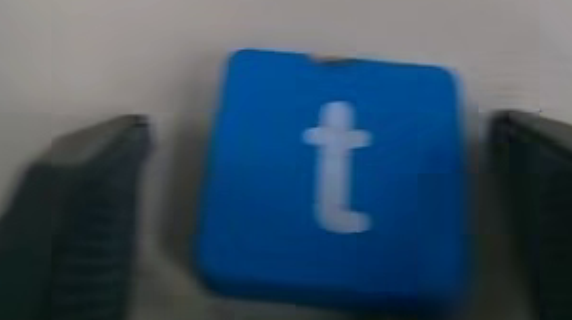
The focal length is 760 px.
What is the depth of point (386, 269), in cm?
8.7
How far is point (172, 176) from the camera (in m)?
0.105
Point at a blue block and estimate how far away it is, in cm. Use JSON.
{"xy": [336, 166], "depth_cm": 9.4}
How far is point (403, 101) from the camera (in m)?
0.100
